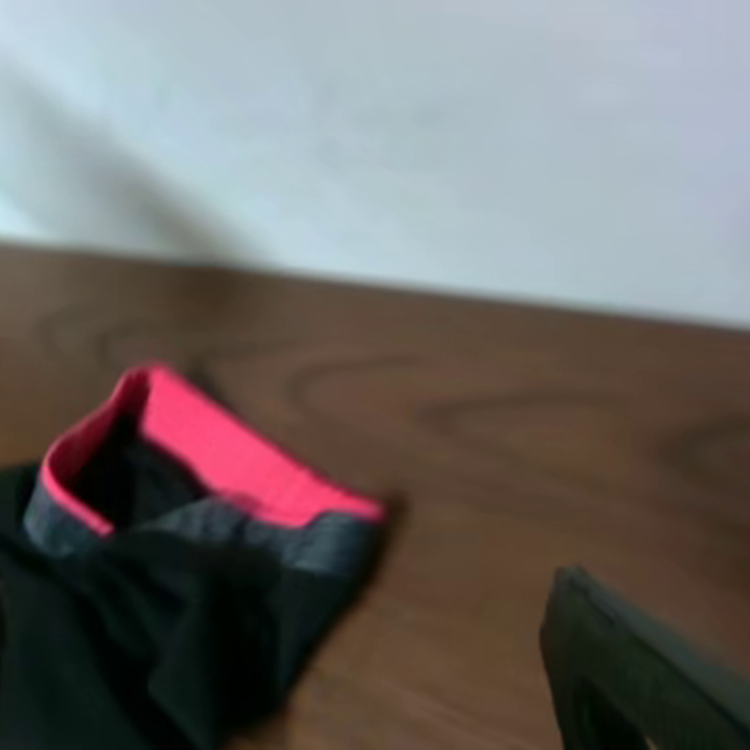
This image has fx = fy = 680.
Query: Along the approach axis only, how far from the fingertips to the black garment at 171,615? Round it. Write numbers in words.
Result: twenty centimetres
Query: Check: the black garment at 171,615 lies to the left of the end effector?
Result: yes
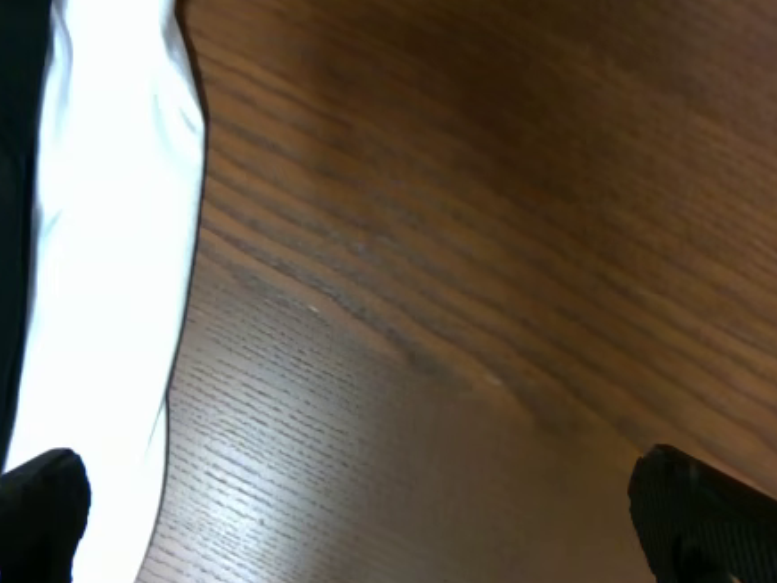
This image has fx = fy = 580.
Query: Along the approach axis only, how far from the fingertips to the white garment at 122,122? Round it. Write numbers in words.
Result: fifteen centimetres
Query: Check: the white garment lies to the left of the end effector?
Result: yes
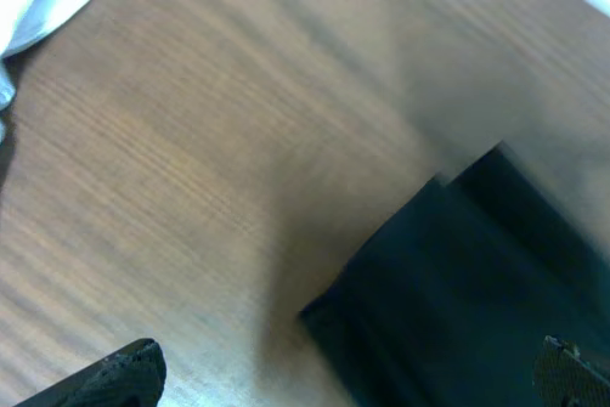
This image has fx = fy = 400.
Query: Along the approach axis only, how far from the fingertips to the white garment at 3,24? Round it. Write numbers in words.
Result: twelve centimetres
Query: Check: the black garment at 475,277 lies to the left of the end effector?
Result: no
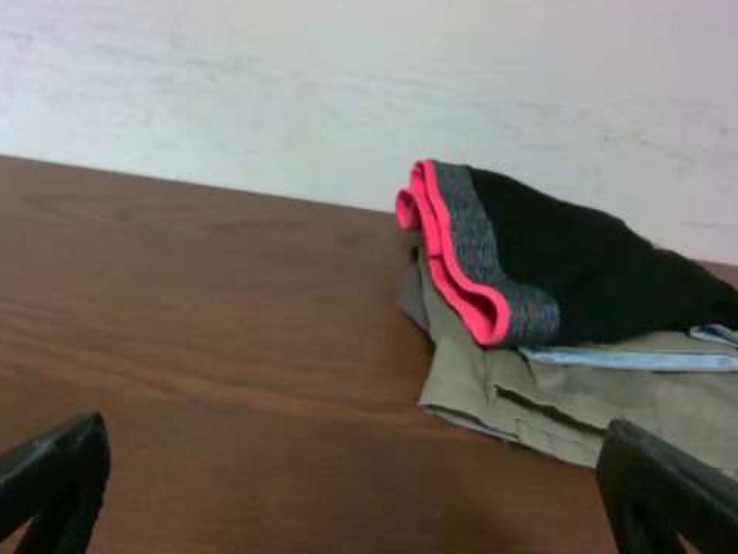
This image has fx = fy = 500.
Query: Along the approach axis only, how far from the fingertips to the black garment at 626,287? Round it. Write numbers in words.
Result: twenty-seven centimetres
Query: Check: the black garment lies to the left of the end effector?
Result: no
